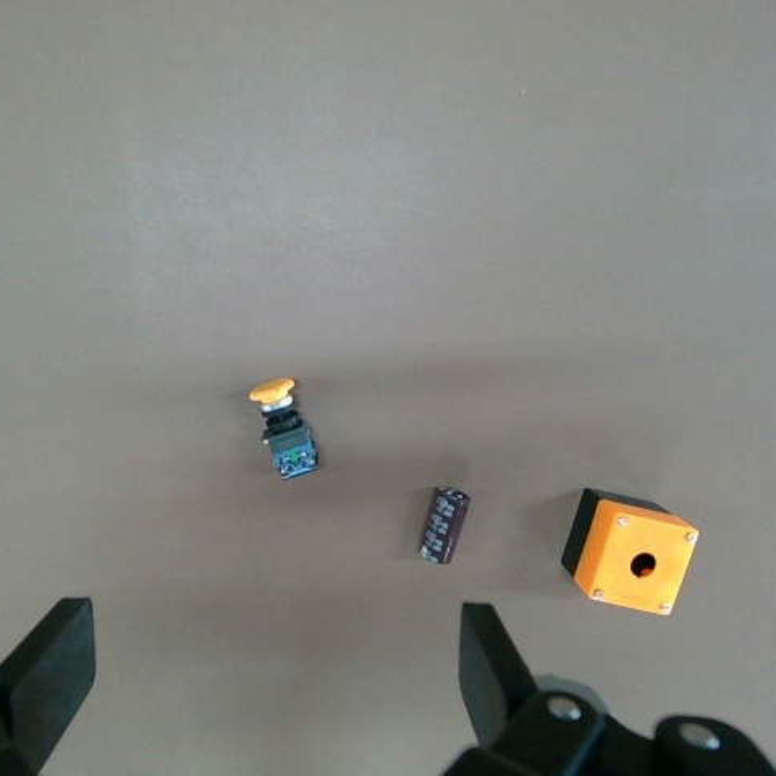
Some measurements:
you're the gripper. is the yellow-capped button at (272, 392) less than 7 inches from your fingertips? Answer yes or no.
No
